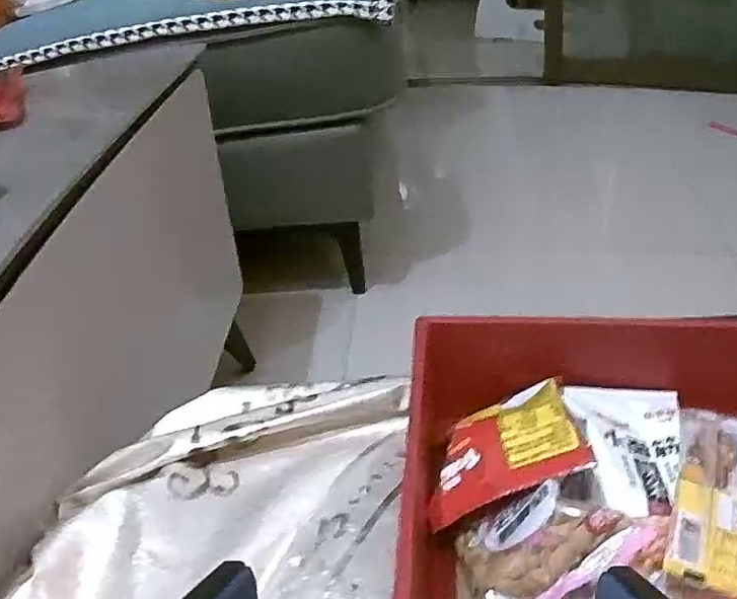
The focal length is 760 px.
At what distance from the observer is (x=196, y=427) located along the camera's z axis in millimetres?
409

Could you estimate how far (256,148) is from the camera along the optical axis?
877 mm

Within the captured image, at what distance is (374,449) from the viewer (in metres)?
0.40

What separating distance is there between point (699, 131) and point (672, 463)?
1.38 metres

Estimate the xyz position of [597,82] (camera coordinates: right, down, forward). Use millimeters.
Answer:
(567, -564, 1801)

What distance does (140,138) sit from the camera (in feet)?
1.86

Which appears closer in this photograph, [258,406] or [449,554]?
[449,554]

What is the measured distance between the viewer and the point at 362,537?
0.35 metres

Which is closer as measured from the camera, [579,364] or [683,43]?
[579,364]

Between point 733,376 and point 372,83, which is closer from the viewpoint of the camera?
point 733,376

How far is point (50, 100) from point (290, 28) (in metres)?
0.29

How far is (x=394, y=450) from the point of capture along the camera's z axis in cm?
40.4

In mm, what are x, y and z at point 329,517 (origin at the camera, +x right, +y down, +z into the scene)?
(-20, 108, 365)

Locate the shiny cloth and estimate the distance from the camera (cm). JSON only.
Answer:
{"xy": [237, 520], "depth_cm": 36.4}

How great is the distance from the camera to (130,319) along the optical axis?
0.54 m

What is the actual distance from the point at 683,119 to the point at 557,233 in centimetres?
66.3

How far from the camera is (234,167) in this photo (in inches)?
35.07

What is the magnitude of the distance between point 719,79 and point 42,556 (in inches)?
75.19
